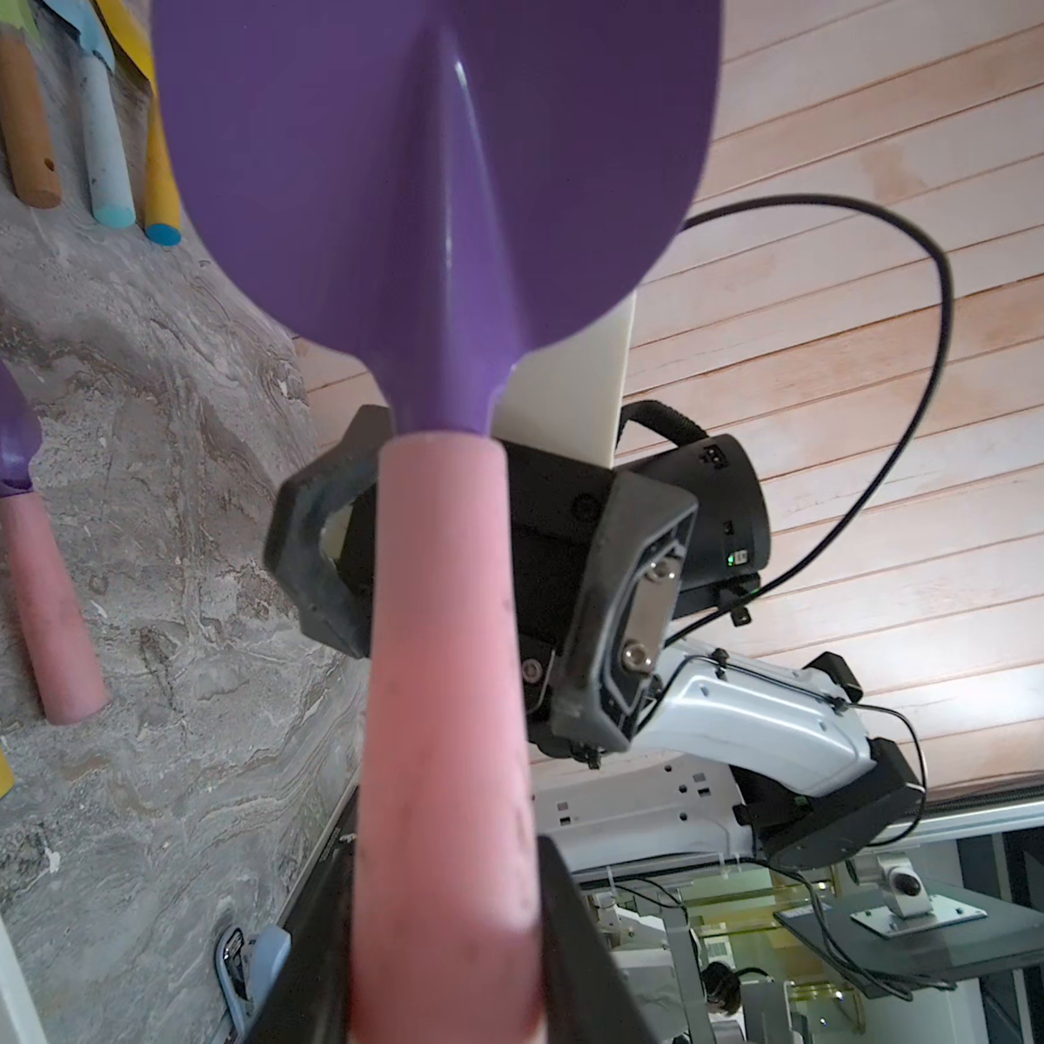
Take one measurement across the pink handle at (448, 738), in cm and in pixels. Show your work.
Actual span ≈ 2.1 cm
Endpoints: (366, 738), (525, 738)
Span in the image = 525 - 366 = 159 px
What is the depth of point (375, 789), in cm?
7.3
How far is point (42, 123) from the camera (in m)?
0.323
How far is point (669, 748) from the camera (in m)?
0.337
